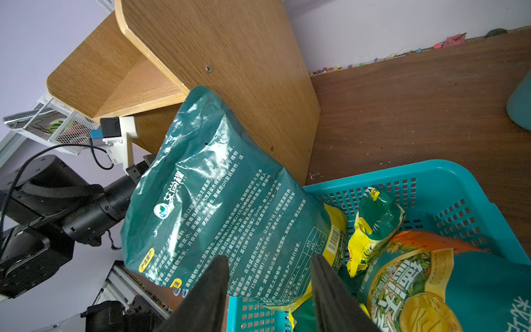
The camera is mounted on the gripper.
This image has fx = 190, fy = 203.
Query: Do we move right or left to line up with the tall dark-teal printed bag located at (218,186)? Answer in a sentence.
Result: Horizontally, the tall dark-teal printed bag located at (218,186) is offset from the gripper to the left.
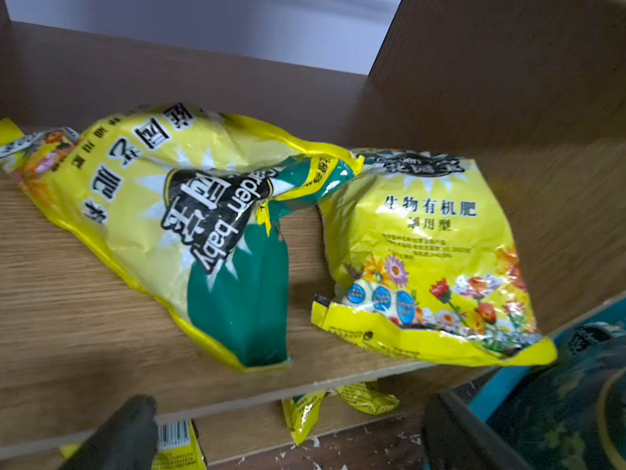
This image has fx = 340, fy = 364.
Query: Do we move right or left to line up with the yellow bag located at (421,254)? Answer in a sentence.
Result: Horizontally, the yellow bag located at (421,254) is offset from the gripper to the right.
